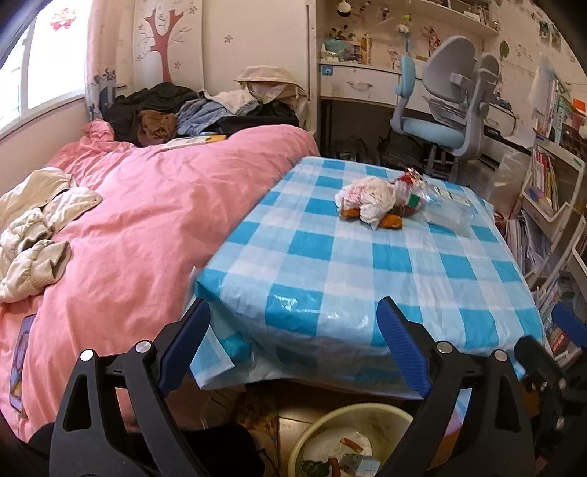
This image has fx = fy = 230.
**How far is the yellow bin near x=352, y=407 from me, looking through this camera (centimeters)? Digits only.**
26.4

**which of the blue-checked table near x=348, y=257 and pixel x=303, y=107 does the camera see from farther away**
pixel x=303, y=107

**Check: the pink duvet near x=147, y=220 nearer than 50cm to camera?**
yes

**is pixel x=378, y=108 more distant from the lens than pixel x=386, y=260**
yes

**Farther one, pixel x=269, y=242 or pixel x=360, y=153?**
pixel x=360, y=153

